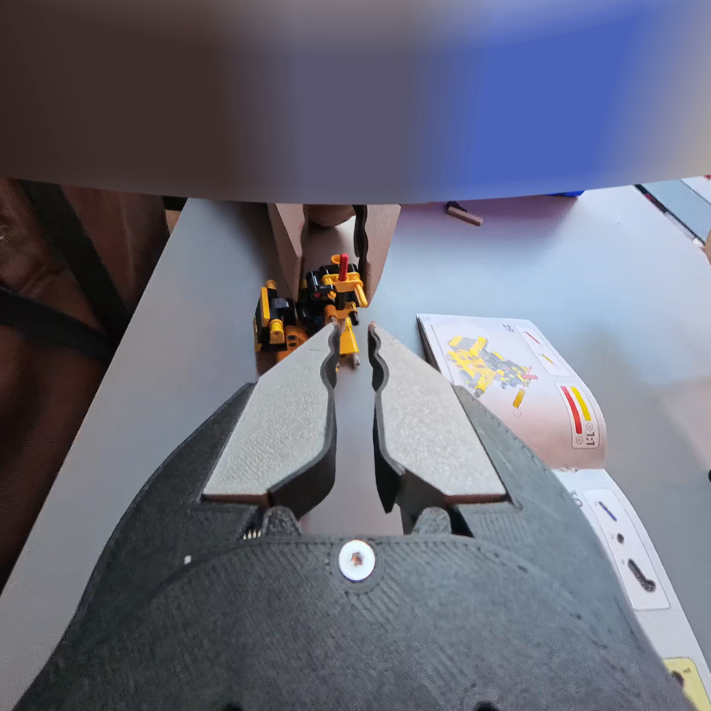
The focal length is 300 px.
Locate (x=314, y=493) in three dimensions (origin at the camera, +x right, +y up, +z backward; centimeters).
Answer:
(-1.0, -3.3, -7.1)

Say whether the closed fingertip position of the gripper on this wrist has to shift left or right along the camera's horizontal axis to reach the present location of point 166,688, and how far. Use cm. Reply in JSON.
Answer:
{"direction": "left", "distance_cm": 2.3}

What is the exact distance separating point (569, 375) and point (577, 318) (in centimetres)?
8.8

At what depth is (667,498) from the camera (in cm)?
18.1

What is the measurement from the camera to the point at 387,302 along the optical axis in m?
0.24

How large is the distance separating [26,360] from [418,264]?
27.3 centimetres

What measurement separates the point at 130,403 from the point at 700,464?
1.180ft

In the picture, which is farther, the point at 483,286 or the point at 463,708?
the point at 483,286

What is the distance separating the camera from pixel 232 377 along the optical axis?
0.19 m

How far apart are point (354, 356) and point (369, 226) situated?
0.272 ft

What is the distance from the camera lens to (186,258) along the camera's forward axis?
0.786 feet

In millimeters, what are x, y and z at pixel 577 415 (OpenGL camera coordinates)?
(137, -37, -184)

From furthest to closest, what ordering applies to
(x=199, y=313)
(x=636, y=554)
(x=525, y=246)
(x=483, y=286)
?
(x=525, y=246) → (x=483, y=286) → (x=199, y=313) → (x=636, y=554)

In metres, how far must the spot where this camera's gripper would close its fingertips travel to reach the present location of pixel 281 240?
0.07

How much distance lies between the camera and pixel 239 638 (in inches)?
1.63

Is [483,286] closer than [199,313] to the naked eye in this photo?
No

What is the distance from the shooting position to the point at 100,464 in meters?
0.15

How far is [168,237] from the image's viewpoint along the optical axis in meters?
0.27

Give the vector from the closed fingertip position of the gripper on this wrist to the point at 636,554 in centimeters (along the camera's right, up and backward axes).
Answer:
(14.6, -11.7, -0.1)

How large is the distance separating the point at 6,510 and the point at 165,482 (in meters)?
0.15

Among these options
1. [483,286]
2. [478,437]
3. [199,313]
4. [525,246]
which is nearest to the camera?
[478,437]

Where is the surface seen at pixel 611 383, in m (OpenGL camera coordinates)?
(0.193, -0.021, -0.225)

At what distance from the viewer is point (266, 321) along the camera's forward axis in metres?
0.18

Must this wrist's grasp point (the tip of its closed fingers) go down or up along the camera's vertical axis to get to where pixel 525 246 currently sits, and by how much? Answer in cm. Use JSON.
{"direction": "up", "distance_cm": 10.2}

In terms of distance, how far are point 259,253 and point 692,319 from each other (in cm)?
40.6

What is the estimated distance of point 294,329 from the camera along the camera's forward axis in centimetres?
18.2

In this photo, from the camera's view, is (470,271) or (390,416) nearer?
(390,416)
